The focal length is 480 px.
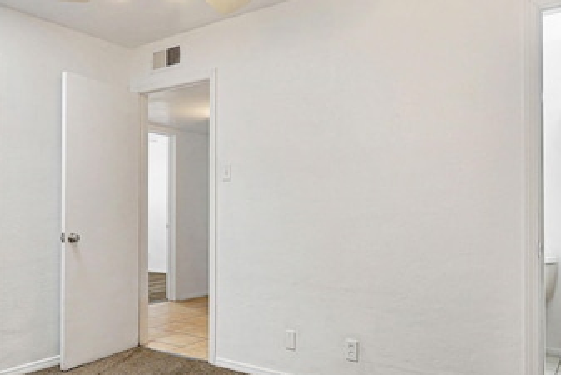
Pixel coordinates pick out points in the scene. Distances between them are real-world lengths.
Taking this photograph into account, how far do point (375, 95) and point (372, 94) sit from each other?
0.02 meters

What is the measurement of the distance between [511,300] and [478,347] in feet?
0.93

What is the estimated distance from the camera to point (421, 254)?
2.66 meters

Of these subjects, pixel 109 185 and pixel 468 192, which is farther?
pixel 109 185

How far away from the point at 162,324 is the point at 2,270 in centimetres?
197

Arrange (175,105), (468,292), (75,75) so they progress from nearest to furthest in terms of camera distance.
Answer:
(468,292), (75,75), (175,105)

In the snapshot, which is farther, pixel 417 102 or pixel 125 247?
pixel 125 247

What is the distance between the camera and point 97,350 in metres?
3.22

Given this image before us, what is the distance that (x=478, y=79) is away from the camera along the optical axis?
2.57 meters

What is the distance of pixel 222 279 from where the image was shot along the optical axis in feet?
10.7

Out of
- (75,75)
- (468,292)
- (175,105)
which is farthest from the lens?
(175,105)

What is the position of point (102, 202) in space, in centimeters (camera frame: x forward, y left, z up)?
(330, 130, -11)

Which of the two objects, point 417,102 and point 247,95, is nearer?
point 417,102

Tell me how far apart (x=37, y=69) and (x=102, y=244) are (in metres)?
1.29

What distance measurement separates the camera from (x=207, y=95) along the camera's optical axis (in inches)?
181

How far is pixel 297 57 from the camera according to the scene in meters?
3.07

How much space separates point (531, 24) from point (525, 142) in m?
0.55

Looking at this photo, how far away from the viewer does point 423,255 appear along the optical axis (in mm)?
2656

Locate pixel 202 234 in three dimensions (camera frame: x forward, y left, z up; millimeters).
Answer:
(6162, 1055, -616)

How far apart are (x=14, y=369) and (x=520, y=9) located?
3483 mm

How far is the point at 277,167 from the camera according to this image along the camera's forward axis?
3103 mm

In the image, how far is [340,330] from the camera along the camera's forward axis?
9.35ft

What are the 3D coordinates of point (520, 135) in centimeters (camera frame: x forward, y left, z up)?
(247, -110, 23)
